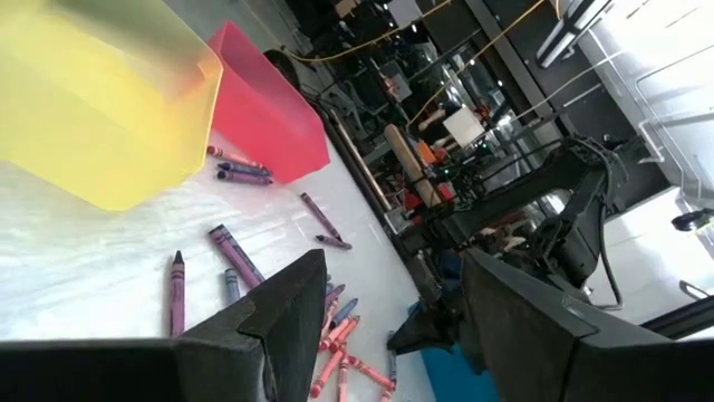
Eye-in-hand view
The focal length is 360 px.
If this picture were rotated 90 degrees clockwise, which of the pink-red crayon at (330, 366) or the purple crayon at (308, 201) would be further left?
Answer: the pink-red crayon
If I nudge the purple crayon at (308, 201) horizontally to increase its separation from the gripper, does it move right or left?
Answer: left
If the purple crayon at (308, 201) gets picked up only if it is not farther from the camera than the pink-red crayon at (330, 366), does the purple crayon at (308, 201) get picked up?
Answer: no
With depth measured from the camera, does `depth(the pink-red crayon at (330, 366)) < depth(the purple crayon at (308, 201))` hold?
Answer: yes
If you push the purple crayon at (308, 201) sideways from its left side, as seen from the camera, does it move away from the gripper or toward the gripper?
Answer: toward the gripper
